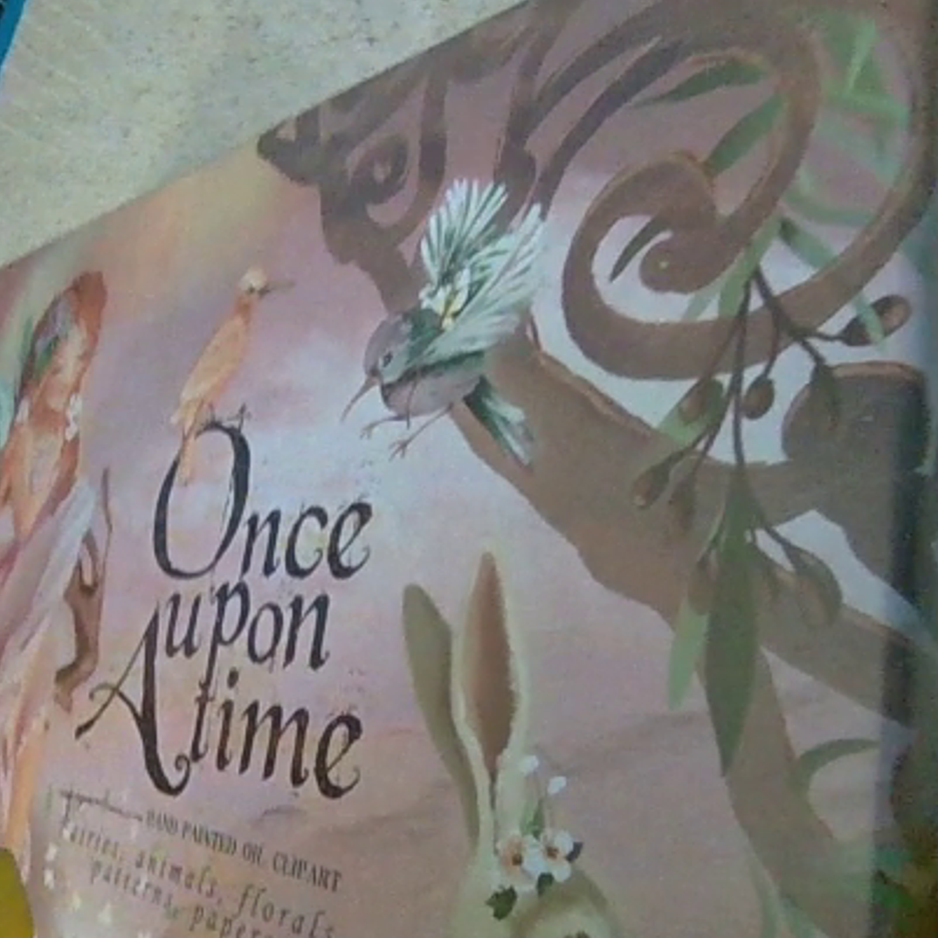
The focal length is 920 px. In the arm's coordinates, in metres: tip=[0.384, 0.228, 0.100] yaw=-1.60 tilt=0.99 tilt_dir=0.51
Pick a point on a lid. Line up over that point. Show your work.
Lid: at (487, 450)
Where the gripper would land: (491, 891)
Offset right in the image ≈ 0.002 m
Offset up in the image ≈ 0.049 m
Image right, in the arm's axes = (cos(yaw), sin(yaw)) = (cos(-1.60), sin(-1.60)) = (-0.029, -1.000)
Image up, in the arm's axes = (-sin(yaw), cos(yaw)) = (1.000, -0.029)
Move = offset right * image right + offset up * image up = 0.002 * (-0.029, -1.000) + 0.049 * (1.000, -0.029) = (0.049, -0.003) m
New position = tip + move = (0.384, 0.228) + (0.049, -0.003) = (0.433, 0.225) m
Distance to move = sqrt(0.049^2 + (-0.003)^2) = 0.049 m
Lined up already (within 0.02 m)? 0.049 >= 0.02, so no
